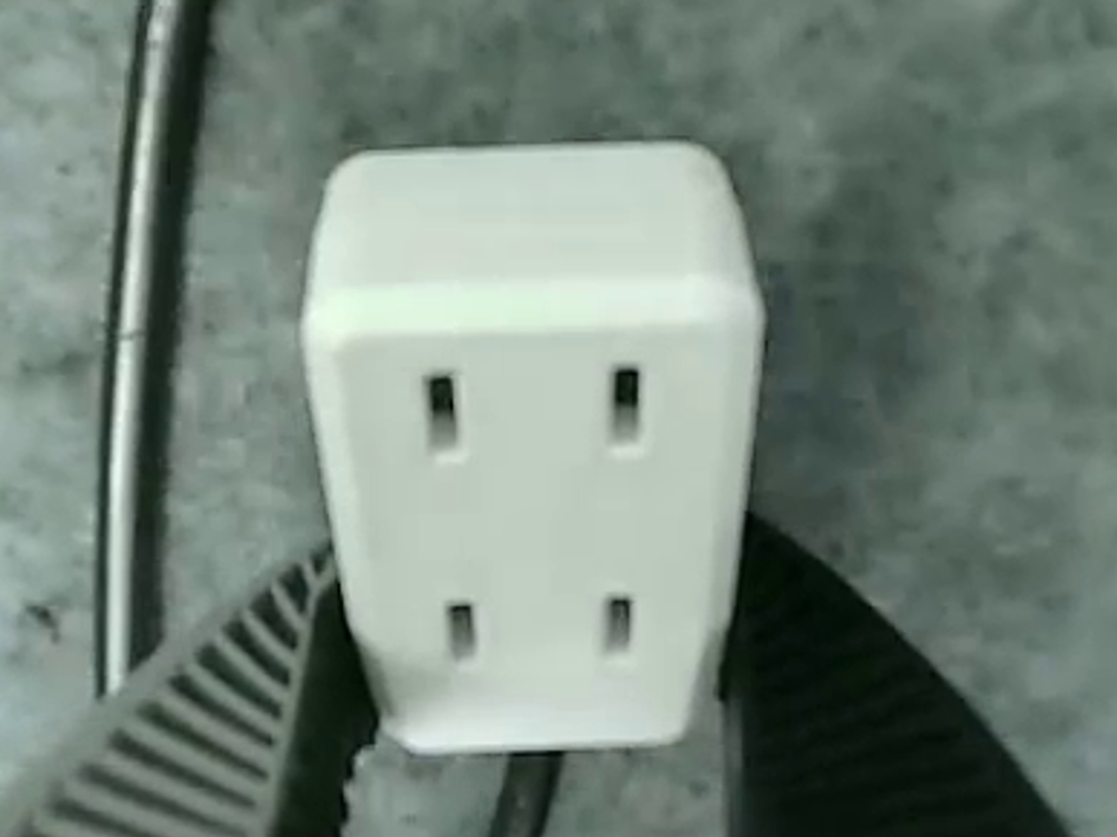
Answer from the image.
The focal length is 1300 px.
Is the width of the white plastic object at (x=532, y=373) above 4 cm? No.
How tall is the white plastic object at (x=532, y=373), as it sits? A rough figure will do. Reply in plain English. I'd say 2 cm.
